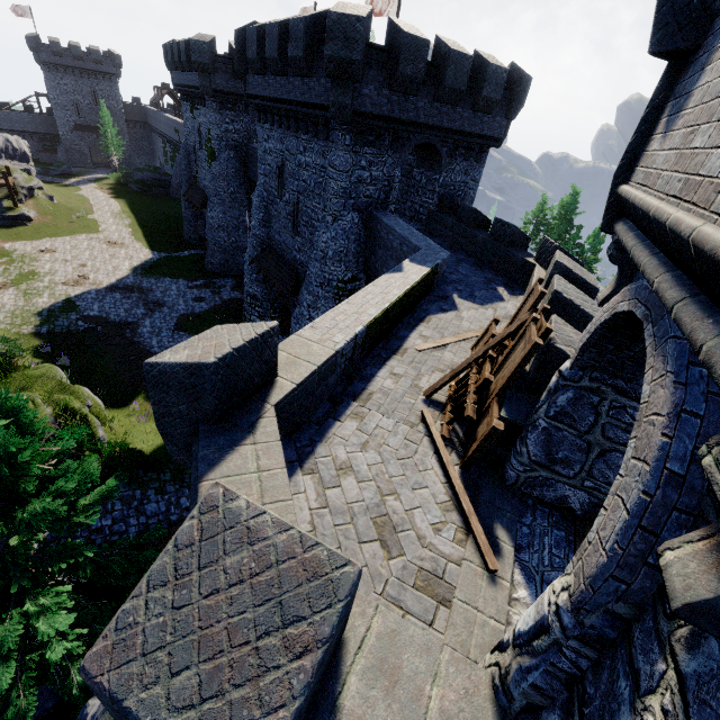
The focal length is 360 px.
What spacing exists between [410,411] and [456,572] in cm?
307

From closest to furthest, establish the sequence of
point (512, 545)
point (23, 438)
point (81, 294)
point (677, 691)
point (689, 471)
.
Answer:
point (677, 691) → point (689, 471) → point (512, 545) → point (23, 438) → point (81, 294)

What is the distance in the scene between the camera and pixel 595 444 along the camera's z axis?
492 cm

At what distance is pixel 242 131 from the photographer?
30234 millimetres

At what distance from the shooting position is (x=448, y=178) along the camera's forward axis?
769 inches

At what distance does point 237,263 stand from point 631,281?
114 feet

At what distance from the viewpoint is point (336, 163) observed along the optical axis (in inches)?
625

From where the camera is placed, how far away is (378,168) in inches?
666

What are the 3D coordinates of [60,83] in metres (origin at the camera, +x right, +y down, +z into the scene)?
(-47.55, -43.80, 57.09)

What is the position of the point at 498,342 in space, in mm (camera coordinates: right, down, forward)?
(2929, -368, 7590)

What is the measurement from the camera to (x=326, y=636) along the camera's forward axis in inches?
90.4

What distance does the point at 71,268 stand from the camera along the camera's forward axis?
2983 centimetres

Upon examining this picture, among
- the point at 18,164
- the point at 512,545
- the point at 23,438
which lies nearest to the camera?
the point at 512,545

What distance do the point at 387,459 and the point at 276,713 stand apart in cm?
405

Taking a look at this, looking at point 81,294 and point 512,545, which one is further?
point 81,294

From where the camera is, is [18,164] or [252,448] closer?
[252,448]

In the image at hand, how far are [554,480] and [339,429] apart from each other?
351 cm

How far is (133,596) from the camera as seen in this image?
246 centimetres

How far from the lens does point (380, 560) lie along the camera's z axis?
461 centimetres

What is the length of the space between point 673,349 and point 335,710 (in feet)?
11.1

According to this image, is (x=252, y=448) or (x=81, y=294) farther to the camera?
(x=81, y=294)

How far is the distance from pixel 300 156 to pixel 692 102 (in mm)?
18110

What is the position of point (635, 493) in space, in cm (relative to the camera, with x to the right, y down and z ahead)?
(154, 74, 201)
